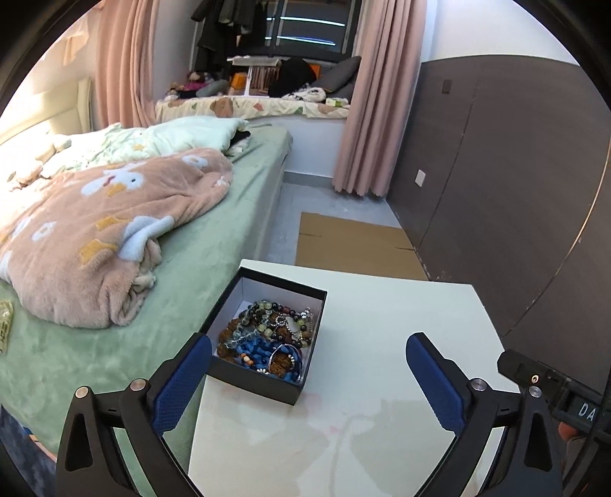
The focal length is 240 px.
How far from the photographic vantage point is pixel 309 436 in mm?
180

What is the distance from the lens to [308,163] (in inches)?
63.06

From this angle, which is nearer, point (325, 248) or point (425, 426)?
point (425, 426)

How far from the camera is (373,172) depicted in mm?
1526

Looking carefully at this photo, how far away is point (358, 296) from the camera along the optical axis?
33.0 cm

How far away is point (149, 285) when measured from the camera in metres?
0.268

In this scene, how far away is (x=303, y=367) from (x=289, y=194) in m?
1.473

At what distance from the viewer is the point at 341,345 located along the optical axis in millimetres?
266

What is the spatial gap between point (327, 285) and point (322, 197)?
132.7cm

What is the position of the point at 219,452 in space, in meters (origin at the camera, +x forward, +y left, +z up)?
(0.151, 0.080, -0.167)

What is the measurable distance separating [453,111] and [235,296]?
127.9 centimetres

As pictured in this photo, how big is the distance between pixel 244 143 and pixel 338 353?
0.841 metres

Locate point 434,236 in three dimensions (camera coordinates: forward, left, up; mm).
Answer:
(1048, -632, 147)

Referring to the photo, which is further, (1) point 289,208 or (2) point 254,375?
(1) point 289,208

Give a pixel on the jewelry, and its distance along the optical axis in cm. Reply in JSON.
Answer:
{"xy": [267, 337], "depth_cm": 22.2}

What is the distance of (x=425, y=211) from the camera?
44.97 inches

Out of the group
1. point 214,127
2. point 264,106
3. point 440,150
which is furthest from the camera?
point 264,106

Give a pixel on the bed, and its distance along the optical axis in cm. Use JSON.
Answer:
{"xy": [191, 259], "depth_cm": 33.6}

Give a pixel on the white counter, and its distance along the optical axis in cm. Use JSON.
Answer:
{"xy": [382, 344], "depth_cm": 27.2}

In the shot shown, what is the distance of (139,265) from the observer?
0.280m
